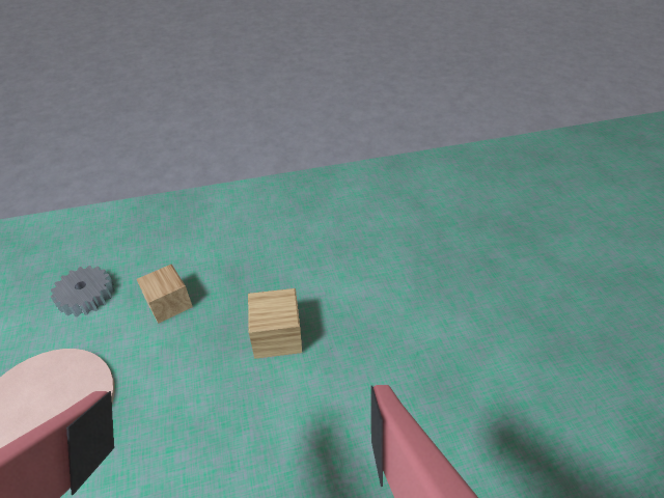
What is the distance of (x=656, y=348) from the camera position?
366mm

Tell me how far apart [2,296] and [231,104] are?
217.5 cm

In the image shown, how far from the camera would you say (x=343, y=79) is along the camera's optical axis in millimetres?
2626

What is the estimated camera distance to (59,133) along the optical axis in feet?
7.215

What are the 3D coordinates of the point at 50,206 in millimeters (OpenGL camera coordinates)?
(-1115, 166, -1797)

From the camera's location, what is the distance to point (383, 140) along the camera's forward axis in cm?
214.9

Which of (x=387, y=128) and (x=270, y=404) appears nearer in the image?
(x=270, y=404)

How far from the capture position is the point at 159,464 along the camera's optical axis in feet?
0.991

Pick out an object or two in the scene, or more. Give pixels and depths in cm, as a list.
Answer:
- coaster (48, 388): 33.7 cm
- cube (274, 323): 33.8 cm
- gear (82, 291): 39.2 cm

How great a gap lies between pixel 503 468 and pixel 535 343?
110mm

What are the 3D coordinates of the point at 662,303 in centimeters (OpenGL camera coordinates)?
(29.0, -4.8, -39.9)

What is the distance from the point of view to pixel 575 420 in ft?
1.060

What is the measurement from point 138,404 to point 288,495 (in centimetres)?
13.0

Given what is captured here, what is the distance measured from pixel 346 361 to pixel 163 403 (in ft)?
0.456

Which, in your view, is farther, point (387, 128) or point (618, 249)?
point (387, 128)

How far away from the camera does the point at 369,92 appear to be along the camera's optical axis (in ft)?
8.213

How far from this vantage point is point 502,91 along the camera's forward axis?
2.510 m
